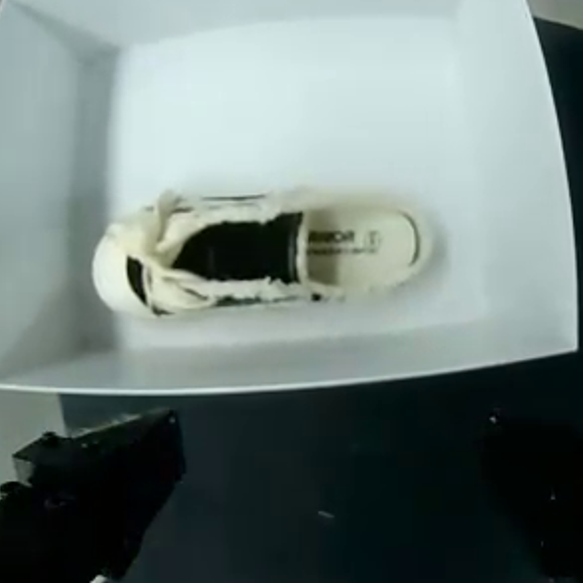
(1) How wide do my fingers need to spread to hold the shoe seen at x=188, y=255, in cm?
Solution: 6.7 centimeters
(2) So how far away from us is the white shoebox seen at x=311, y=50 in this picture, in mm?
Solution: 339 millimeters
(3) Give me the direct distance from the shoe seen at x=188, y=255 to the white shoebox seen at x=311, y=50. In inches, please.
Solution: 8.3 inches
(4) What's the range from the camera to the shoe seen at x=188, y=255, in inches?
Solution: 11.1 inches
